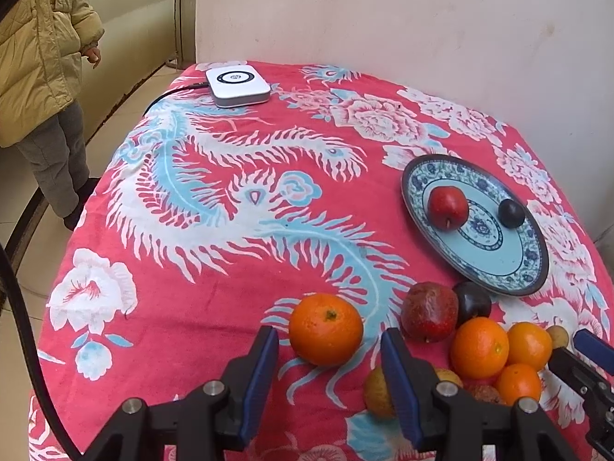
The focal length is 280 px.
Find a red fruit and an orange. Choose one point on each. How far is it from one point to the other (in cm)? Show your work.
Red fruit: pixel (445, 204), depth ≈ 17.7 cm
Orange: pixel (325, 326), depth ≈ 11.4 cm
Difference in the image plane ≈ 10.4 cm
Depth difference = 17.7 − 11.4 = 6.3 cm
Distance = √(difference in the image plane² + depth difference²) = √(10.4² + 6.3²) = 12.2 cm
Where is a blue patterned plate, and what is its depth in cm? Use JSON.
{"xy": [507, 261], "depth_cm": 19.3}
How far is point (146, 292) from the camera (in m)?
0.13
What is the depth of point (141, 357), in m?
0.11
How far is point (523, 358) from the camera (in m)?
0.13
